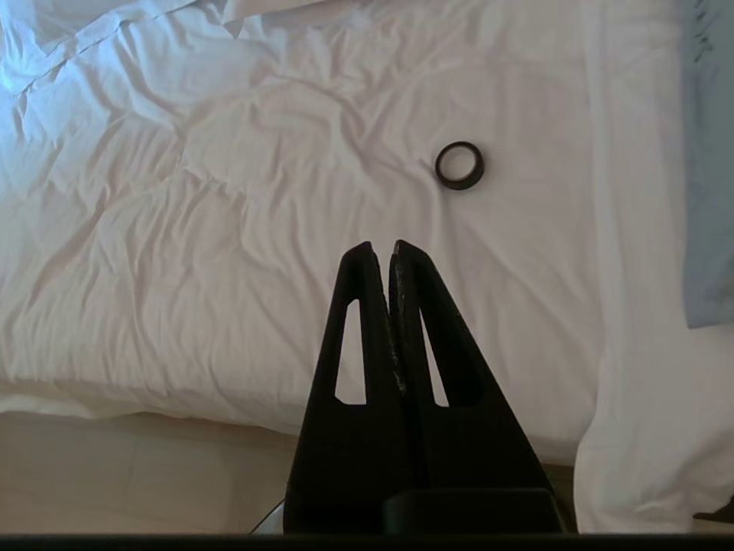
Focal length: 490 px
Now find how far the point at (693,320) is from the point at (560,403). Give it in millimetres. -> 151mm.
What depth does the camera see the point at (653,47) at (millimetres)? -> 459mm.
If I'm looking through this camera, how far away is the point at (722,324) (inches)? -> 14.1in.
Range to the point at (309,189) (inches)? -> 25.4in.
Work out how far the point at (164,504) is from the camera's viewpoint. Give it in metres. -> 1.321m.
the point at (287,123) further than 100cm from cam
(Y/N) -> N.
